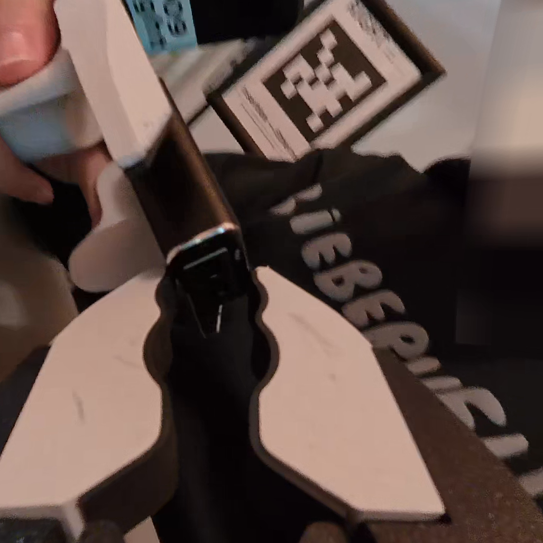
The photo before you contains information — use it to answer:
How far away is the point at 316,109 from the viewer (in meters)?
0.770

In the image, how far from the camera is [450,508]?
6.4 cm

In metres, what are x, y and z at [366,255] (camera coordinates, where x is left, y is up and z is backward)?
(-0.079, 0.012, -0.394)

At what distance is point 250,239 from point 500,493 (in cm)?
34.5

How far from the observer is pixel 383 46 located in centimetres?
75.1

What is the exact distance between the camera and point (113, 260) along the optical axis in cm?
17.5

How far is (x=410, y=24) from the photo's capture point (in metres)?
3.535

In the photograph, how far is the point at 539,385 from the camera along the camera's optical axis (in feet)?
1.089

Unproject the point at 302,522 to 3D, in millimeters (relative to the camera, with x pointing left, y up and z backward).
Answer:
(-5, -42, -68)

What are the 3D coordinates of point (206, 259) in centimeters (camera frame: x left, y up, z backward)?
(1.8, 0.2, -11.0)

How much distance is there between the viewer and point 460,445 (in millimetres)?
74

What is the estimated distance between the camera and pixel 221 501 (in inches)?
10.20

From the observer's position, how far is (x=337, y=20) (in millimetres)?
764
